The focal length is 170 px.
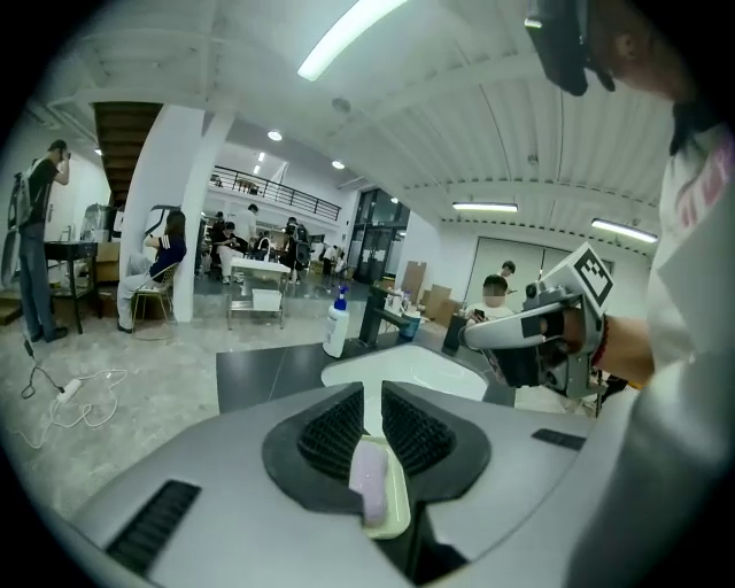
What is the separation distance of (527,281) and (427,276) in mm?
2529

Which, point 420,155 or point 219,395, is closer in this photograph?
point 219,395

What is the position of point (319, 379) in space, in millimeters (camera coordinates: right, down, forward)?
(-100, 170, 319)

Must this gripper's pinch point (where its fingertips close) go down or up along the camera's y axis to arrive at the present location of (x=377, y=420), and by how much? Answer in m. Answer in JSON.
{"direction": "down", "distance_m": 0.153}

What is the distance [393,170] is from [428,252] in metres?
2.61

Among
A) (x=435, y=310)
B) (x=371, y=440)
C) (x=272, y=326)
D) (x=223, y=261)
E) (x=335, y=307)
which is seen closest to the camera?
(x=371, y=440)

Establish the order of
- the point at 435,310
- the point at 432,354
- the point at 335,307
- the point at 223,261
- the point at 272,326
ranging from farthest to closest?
the point at 435,310, the point at 223,261, the point at 272,326, the point at 432,354, the point at 335,307

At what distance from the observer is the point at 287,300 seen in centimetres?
242.0

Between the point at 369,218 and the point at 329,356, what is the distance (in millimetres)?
6505

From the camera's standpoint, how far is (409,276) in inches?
204.79

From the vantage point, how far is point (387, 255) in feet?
18.92

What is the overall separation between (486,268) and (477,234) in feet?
2.88

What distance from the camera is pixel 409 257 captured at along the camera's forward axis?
5202mm

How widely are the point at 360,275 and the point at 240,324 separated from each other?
5.03 m

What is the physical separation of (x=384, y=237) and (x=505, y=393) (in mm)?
5930

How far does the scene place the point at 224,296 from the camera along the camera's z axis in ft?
6.07

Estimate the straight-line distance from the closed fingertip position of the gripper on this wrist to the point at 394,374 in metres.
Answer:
0.34

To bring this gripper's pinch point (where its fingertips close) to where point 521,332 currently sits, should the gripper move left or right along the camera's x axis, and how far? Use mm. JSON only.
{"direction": "right", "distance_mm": 138}

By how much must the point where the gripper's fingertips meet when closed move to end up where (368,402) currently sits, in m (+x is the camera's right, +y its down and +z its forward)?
(-0.011, 0.146, 0.181)

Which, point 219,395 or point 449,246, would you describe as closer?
point 219,395

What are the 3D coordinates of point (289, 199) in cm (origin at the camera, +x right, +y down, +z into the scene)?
(-321.0, -386.9, 610.8)

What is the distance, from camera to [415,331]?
0.65 metres

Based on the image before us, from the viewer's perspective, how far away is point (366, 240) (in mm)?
6364

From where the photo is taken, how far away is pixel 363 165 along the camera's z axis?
2.54m

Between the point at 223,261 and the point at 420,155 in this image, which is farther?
the point at 223,261

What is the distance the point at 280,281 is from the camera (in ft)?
7.38

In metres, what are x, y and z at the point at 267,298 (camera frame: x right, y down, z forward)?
(-1.246, 0.037, 1.925)
